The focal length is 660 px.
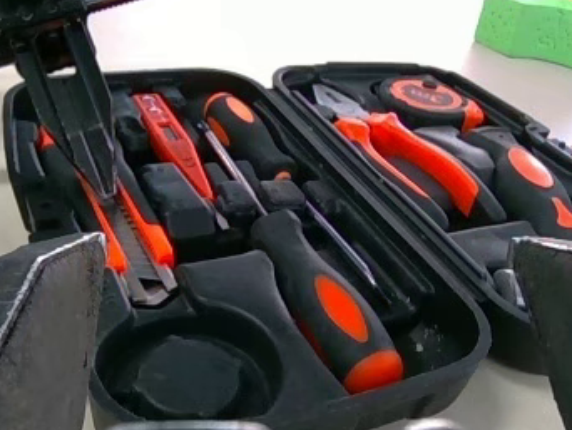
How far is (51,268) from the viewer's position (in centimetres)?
7.7

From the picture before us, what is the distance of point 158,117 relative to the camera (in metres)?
0.335

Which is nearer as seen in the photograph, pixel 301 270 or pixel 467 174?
pixel 301 270

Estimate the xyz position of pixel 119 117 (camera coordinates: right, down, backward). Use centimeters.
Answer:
(-8.3, -4.8, -32.7)

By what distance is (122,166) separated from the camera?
0.287 m

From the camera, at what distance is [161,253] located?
0.247 m

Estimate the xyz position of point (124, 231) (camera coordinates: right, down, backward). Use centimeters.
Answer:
(-6.4, 0.7, -25.8)

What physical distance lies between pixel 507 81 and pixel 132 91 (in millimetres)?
317

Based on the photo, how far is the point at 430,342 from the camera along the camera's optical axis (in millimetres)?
240

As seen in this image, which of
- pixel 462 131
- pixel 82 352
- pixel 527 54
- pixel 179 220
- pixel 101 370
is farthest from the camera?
pixel 527 54

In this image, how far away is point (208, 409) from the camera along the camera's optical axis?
198 millimetres

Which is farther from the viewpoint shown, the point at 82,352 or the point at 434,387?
the point at 434,387

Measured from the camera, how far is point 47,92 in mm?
270

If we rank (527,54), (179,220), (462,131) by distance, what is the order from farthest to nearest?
(527,54) → (462,131) → (179,220)

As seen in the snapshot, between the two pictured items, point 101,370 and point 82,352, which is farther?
point 101,370

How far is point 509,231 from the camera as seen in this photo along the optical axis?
11.61 inches

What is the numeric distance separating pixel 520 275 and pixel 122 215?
0.194 meters

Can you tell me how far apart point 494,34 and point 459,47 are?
3.5cm

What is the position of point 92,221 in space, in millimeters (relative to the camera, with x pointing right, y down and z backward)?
(-76, 3, -258)

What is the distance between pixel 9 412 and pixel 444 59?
1.834ft

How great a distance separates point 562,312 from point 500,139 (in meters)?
0.290

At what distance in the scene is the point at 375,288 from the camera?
0.254m

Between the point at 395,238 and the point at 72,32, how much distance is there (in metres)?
0.156
